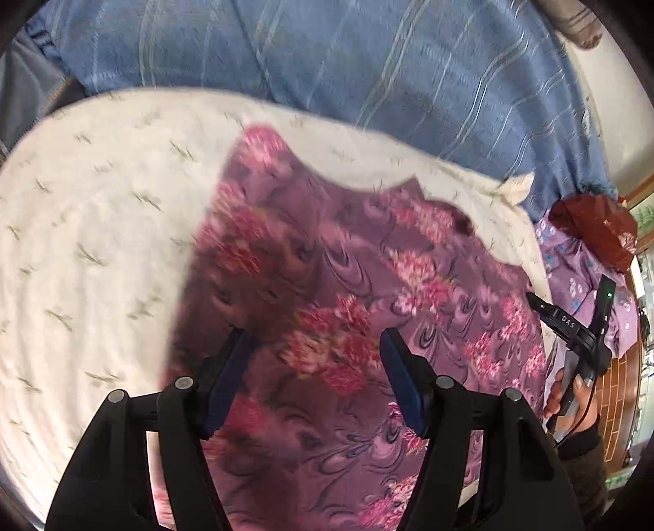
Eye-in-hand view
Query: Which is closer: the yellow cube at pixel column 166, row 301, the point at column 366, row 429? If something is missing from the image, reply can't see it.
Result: can't see it
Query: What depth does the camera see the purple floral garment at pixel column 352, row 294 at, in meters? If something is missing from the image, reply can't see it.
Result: 0.167
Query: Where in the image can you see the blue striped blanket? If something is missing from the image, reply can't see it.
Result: column 368, row 61
